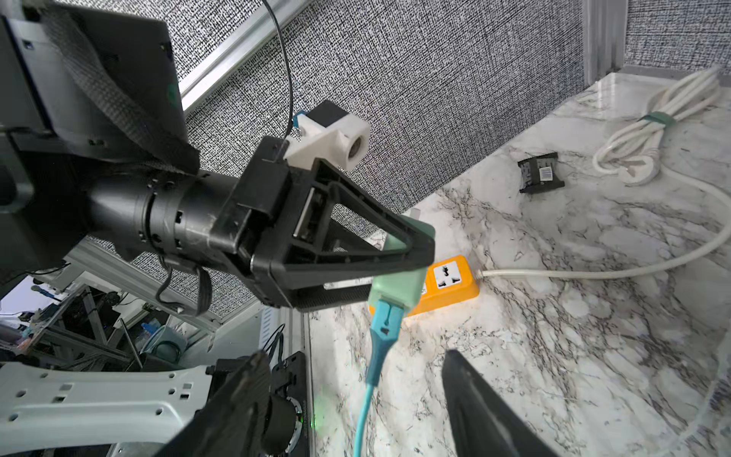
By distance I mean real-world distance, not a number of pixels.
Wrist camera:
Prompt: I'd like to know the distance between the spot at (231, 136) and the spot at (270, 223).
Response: ~435 millimetres

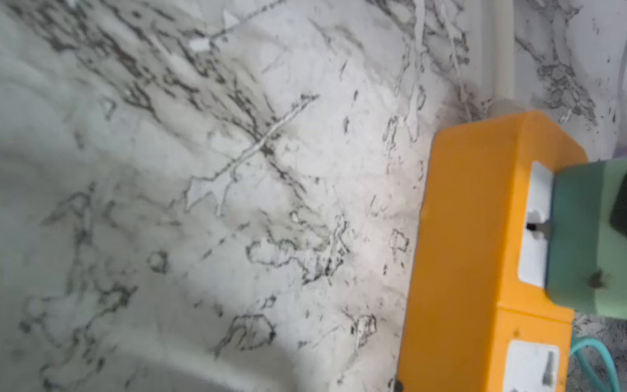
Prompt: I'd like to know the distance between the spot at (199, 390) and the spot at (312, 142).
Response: ~62 millimetres

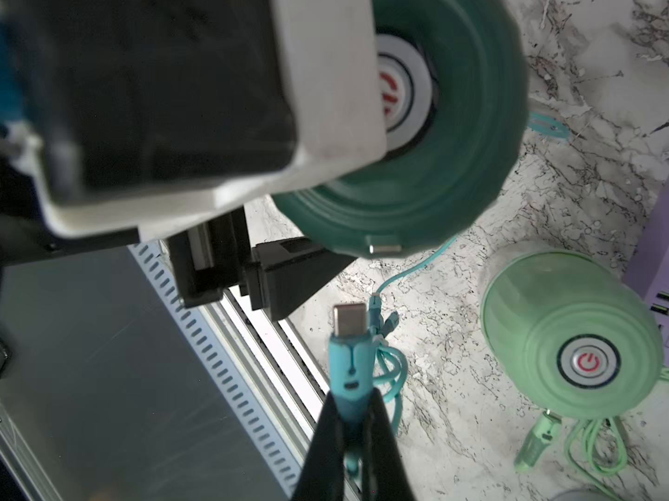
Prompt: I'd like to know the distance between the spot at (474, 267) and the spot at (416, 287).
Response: ~49 millimetres

